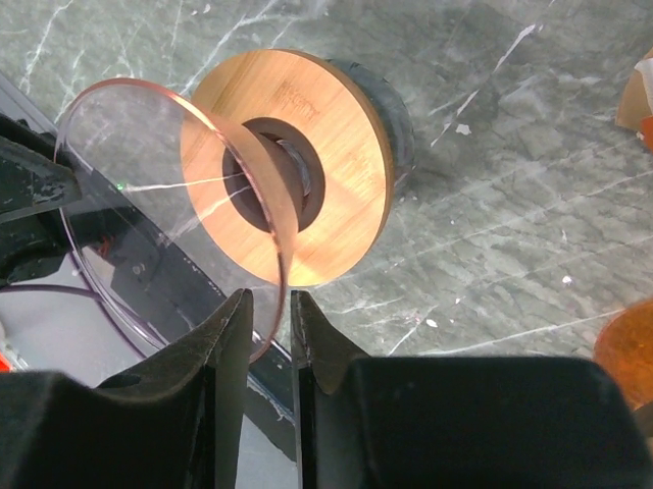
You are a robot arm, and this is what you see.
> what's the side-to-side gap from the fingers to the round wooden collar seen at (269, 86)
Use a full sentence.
To be in line with the round wooden collar seen at (269, 86), the fingertips should slide 3 mm to the left.
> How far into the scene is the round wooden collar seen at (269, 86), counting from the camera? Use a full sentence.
The scene depth at the round wooden collar seen at (269, 86) is 203 mm.
